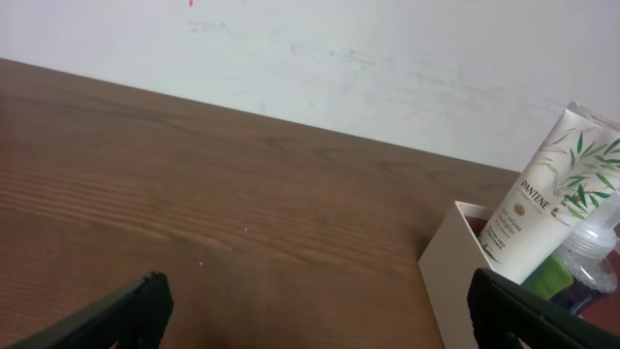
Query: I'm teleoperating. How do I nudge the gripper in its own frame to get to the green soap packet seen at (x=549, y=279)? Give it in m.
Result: right 0.204 m, down 0.126 m and forward 0.130 m
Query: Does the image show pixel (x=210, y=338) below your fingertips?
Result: yes
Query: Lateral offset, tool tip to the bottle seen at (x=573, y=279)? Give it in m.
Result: right 0.214 m
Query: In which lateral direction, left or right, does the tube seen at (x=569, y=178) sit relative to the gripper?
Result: right
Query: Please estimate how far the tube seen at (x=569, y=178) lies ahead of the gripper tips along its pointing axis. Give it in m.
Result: approx. 0.132 m
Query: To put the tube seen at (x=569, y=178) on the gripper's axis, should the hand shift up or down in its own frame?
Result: down
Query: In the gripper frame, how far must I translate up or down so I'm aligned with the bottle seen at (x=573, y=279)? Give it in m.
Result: down 0.116 m
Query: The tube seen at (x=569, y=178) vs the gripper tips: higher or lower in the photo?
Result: higher
